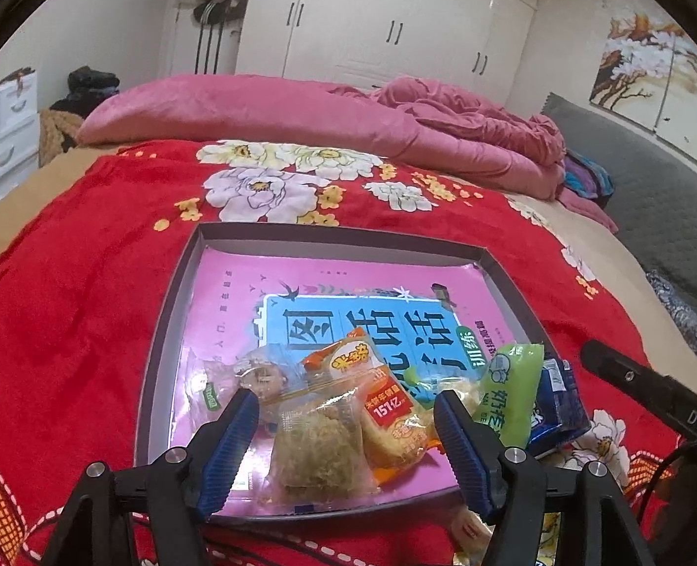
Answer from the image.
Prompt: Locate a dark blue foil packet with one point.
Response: 555,401

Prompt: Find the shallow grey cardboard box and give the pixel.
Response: 168,317

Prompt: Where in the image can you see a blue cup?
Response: Can't see any blue cup.

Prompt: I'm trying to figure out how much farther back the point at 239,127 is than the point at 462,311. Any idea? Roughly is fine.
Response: 221 mm.

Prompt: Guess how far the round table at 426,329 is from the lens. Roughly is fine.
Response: Not in this picture.

